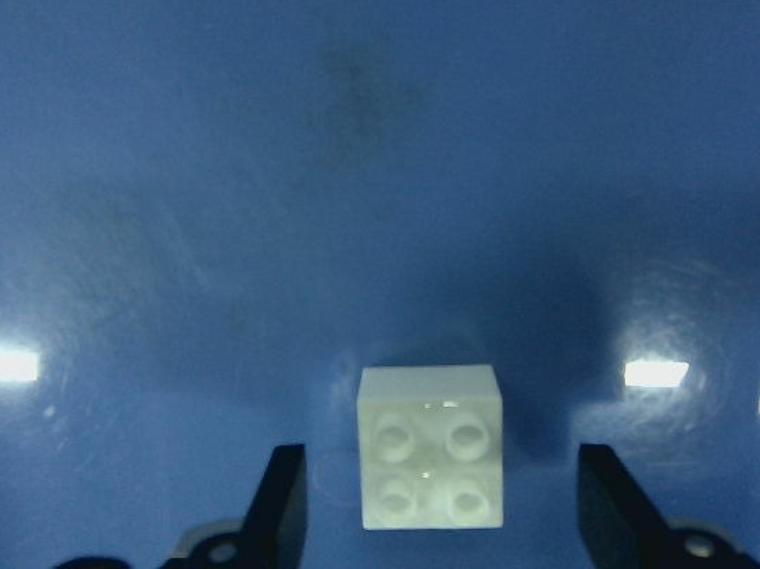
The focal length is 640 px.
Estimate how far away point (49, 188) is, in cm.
16.4
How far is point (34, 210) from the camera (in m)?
0.165
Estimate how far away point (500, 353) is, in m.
0.167
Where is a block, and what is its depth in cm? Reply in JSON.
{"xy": [428, 419], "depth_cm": 15.0}
